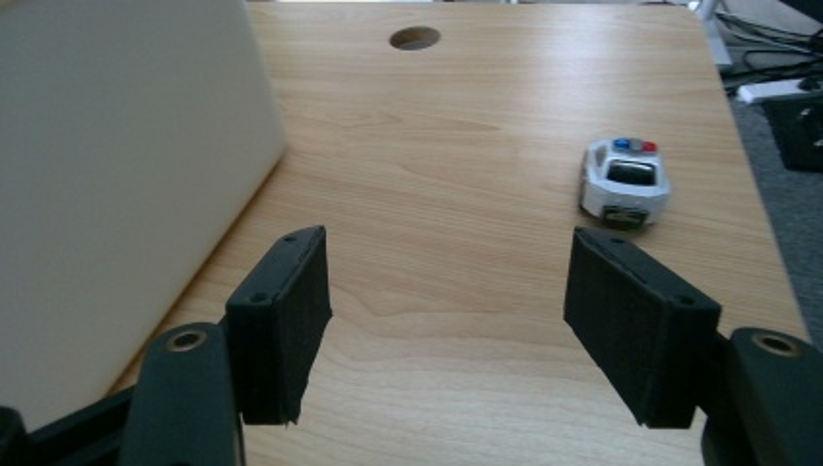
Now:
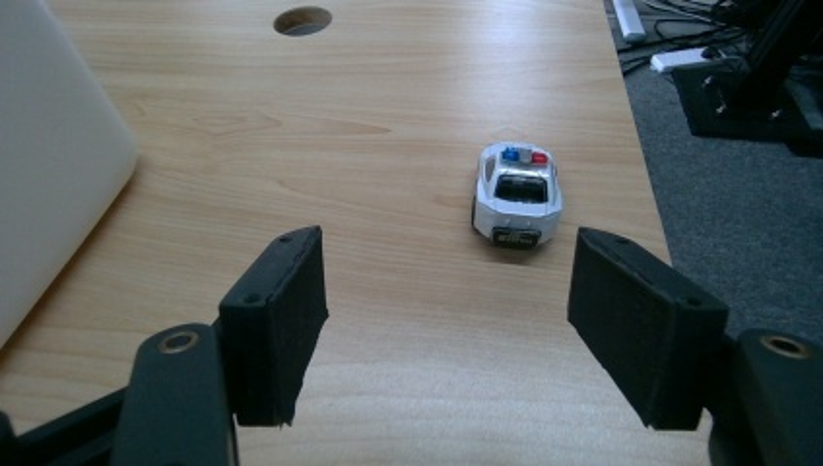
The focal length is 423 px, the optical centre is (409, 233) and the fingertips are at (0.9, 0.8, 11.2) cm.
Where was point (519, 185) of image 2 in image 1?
[628, 170]
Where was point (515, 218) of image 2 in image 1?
[625, 198]
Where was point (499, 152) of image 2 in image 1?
[609, 142]
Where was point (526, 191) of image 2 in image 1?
[636, 175]
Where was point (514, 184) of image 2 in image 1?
[624, 169]
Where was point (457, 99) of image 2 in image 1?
[559, 105]
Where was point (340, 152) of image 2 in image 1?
[455, 144]
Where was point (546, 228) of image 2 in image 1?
[654, 209]
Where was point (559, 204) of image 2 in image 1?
[667, 188]
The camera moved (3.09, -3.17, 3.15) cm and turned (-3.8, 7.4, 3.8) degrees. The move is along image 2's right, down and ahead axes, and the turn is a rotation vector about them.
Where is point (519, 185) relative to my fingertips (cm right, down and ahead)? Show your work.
Match in image 1: (628, 170)
Lens distortion: small
Corrected for the turn = (628, 170) rotated by (3.8, -7.4, -3.8) degrees = (560, 133)
Shift in y = 133 - 185 = -52 px
Pixels from centre = 133 - 233 = -100 px
Depth = (focal length × move down - pixels from centre × move ahead) / shift = (423 × (-3.17) - (-100) × 3.15) / (-52) = (-1340.91 - (-315)) / (-52) = -1025.91 / (-52) = 19.7 cm
Right of the camera = (x - centre x) × depth / focal length = (519 - 409) × 19.7 / 423 = 5.1 cm
Down from the camera = (y - centre y) × depth / focal length = (185 - 233) × 19.7 / 423 = -2.2 cm
Offset = (right, down, depth) - fingertips = (5.1, -2.2, 19.7) - (0.9, 0.8, 11.2) = (4.2, -3.0, 8.5) cm
Between the fingers? no
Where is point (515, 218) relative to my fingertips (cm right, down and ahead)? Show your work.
Match in image 1: (625, 198)
Lens distortion: small
Corrected for the turn = (625, 198) rotated by (3.8, -7.4, -3.8) degrees = (558, 160)
Shift in y = 160 - 218 = -58 px
Pixels from centre = 160 - 233 = -73 px
Depth = (focal length × move down - pixels from centre × move ahead) / shift = (423 × (-3.17) - (-73) × 3.15) / (-58) = (-1340.91 - (-229.95)) / (-58) = -1110.96 / (-58) = 19.2 cm
Right of the camera = (x - centre x) × depth / focal length = (515 - 409) × 19.2 / 423 = 4.8 cm
Down from the camera = (y - centre y) × depth / focal length = (218 - 233) × 19.2 / 423 = -0.7 cm
Offset = (right, down, depth) - fingertips = (4.8, -0.7, 19.2) - (0.9, 0.8, 11.2) = (3.9, -1.5, 8.0) cm
Between the fingers? no
